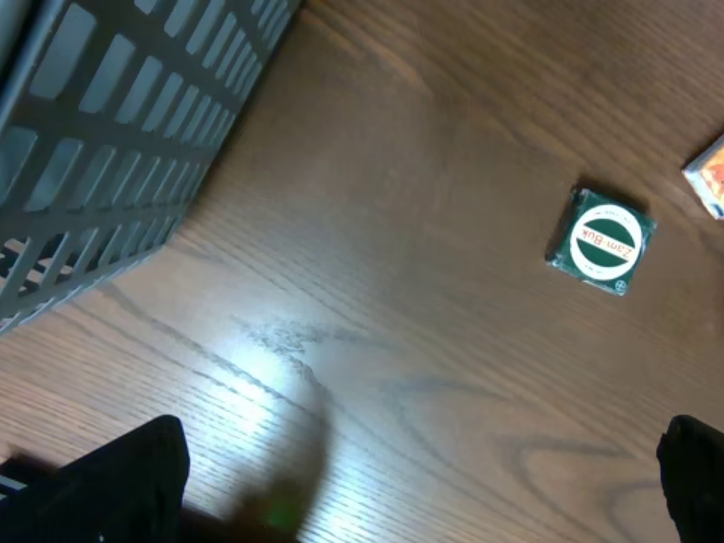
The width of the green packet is 63 mm.
